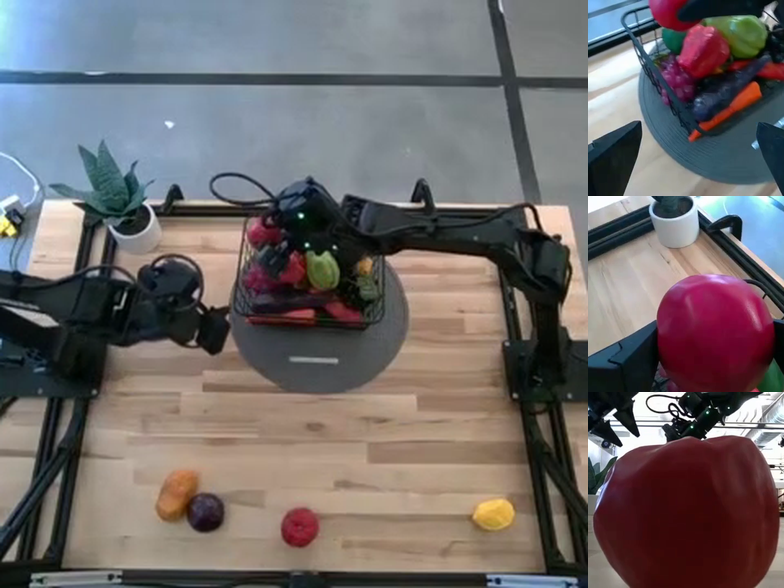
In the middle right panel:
How far the fingers are from the round red fruit at 714,328? A rough figure will do. Say it as you would aloud. Answer: three centimetres
